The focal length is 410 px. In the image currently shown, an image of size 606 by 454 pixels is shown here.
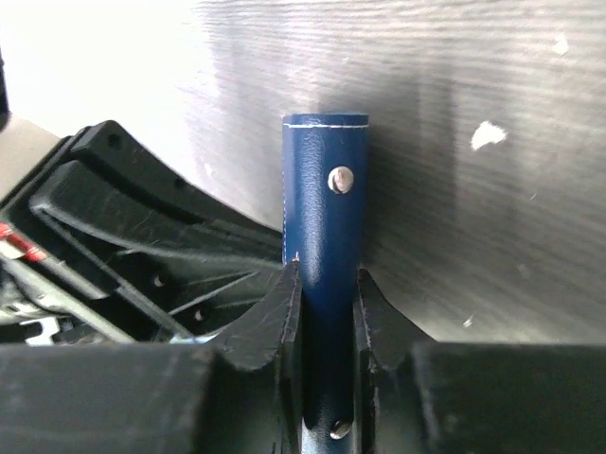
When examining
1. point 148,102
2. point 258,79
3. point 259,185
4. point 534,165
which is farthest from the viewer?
point 148,102

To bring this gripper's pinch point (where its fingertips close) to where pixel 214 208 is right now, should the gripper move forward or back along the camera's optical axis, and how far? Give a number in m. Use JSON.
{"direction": "forward", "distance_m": 0.044}

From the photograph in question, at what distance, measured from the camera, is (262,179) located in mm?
250

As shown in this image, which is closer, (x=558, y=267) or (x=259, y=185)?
(x=558, y=267)

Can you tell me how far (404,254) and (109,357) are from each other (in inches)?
5.02

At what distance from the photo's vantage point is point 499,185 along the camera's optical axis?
104mm

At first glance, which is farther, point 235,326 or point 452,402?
point 235,326

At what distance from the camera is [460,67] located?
0.339ft

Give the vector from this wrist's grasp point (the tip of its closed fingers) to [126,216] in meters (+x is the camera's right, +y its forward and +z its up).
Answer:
(-0.081, 0.023, 0.022)

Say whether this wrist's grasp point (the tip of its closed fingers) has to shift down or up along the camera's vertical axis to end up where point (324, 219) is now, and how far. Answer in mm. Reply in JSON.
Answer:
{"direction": "up", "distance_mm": 19}

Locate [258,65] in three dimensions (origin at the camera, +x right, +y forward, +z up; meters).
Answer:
(-0.022, 0.206, 0.080)

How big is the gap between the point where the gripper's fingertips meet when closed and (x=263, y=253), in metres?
0.046

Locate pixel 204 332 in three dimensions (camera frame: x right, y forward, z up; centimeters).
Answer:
(-4.8, 20.9, -5.3)

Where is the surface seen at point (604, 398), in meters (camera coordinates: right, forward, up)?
(0.024, 0.030, -0.014)

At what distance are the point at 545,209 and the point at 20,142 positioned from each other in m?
0.196

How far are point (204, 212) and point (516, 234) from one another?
133 millimetres

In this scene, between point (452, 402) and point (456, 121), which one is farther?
point (456, 121)

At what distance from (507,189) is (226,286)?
0.435 ft

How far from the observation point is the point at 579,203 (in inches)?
3.41

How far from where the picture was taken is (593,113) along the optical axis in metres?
0.079

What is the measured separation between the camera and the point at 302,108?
0.181 metres

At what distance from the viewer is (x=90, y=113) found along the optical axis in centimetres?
63.2

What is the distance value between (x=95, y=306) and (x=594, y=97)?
19.5cm

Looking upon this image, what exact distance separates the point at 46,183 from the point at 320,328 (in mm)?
125

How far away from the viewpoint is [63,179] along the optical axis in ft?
0.530

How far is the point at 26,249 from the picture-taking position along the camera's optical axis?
0.539 feet

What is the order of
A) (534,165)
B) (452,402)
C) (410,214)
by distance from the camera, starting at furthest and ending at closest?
(410,214) → (534,165) → (452,402)
